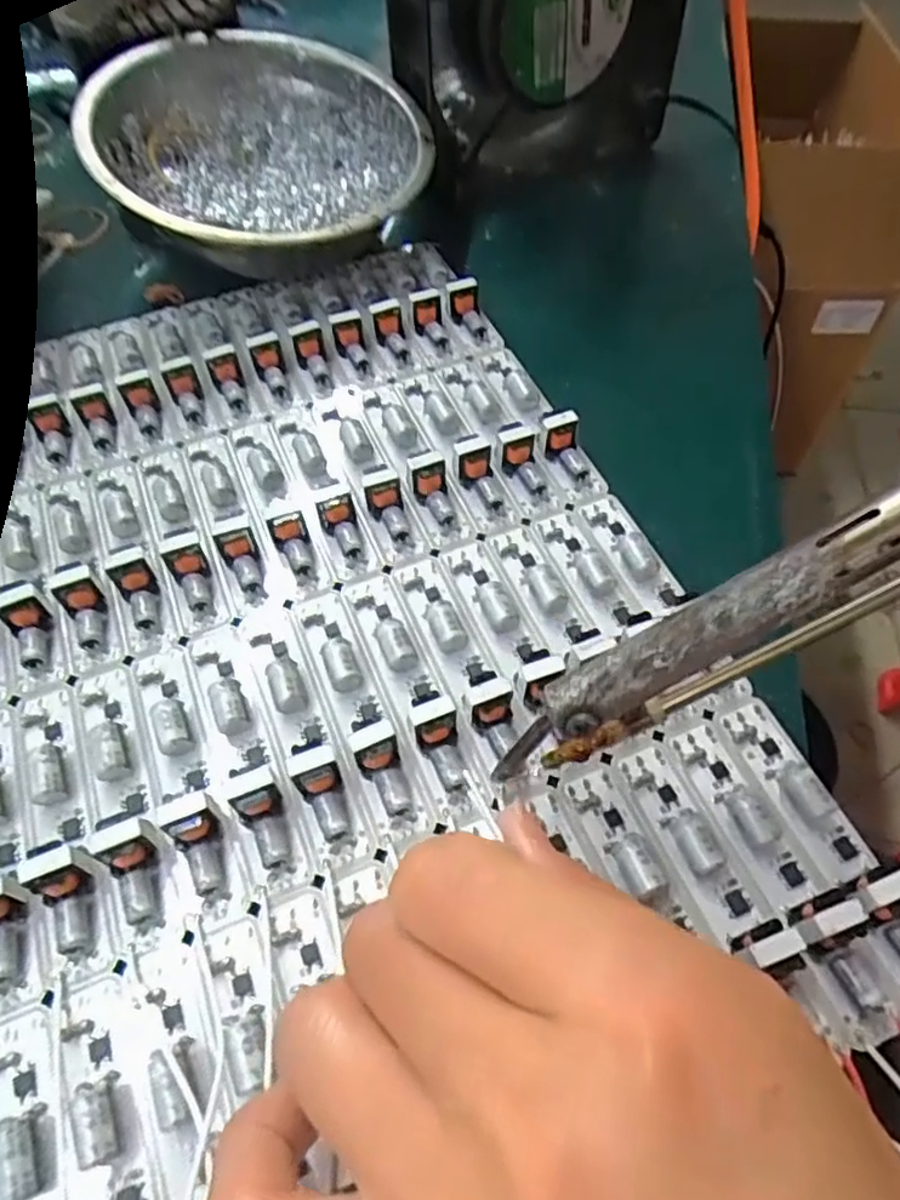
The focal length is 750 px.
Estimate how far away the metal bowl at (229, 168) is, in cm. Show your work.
Opposite edges: (73, 149), (434, 149)
True span ≈ 14.3 cm
Apparent span = 434 − 73 = 361 px
Distance = focal length × true span ÷ apparent span = 750 × 14.3 ÷ 361 = 29.7 cm
